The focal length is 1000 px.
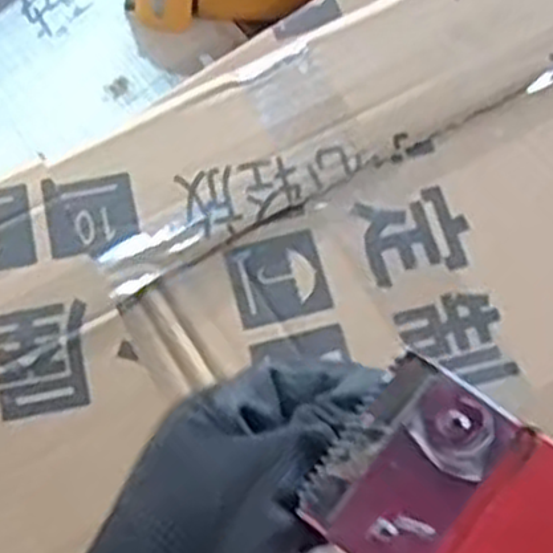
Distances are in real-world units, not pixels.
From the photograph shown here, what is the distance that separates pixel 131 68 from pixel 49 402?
27.7 cm

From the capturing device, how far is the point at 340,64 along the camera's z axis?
1.677ft

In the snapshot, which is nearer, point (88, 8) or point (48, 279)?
point (48, 279)

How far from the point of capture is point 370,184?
0.489 meters

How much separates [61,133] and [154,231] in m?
0.192

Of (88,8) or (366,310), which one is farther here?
(88,8)

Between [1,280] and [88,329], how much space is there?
0.157ft

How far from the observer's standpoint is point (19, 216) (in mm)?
470

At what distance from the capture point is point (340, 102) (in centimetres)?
50.5

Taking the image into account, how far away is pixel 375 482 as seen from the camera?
28.4cm

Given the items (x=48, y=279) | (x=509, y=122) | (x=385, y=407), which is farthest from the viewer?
(x=509, y=122)

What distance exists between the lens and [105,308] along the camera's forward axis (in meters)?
0.454

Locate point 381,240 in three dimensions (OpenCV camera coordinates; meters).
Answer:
(0.050, -0.017, 0.480)

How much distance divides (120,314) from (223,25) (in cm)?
26.6

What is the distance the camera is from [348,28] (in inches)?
20.38

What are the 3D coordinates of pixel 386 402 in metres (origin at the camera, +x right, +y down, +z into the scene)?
(0.031, 0.035, 0.285)

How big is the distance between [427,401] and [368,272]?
0.191m

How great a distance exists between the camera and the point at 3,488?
424 millimetres

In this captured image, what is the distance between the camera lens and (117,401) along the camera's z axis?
44.1cm

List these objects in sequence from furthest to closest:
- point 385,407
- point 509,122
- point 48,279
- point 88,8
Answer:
point 88,8 → point 509,122 → point 48,279 → point 385,407

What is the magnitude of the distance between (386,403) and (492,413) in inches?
1.18

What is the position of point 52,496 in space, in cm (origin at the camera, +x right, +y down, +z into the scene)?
(-9.5, 9.3, 42.4)

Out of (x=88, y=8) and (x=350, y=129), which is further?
(x=88, y=8)
